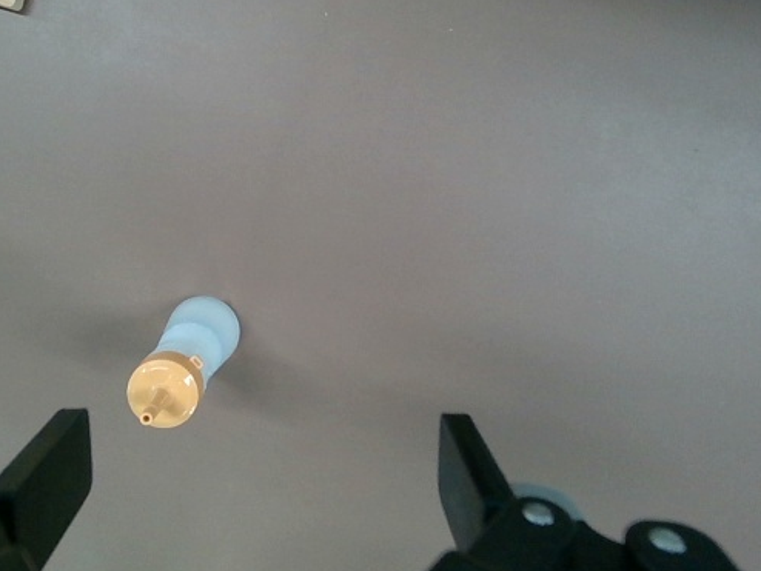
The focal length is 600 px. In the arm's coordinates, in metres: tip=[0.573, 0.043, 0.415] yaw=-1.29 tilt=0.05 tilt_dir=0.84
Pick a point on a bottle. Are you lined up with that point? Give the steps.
Bottle: at (181, 367)
Spot straight below the gripper: (304, 237)
Offset right in the image ≈ -0.087 m
Offset up in the image ≈ -0.075 m
Image right, in the arm's axes = (cos(yaw), sin(yaw)) = (cos(-1.29), sin(-1.29)) = (0.277, -0.961)
Image up, in the arm's axes = (-sin(yaw), cos(yaw)) = (0.961, 0.277)
Move = offset right × image right + offset up × image up = -0.087 × (0.277, -0.961) + (-0.075) × (0.961, 0.277) = (-0.096, 0.063) m
Target = tip + move = (0.573, 0.043) + (-0.096, 0.063) = (0.477, 0.106) m
Length of the move = √((-0.096)² + 0.063²) = 0.115 m
Lined up (within 0.02 m)? 0.115 ≥ 0.02, so no
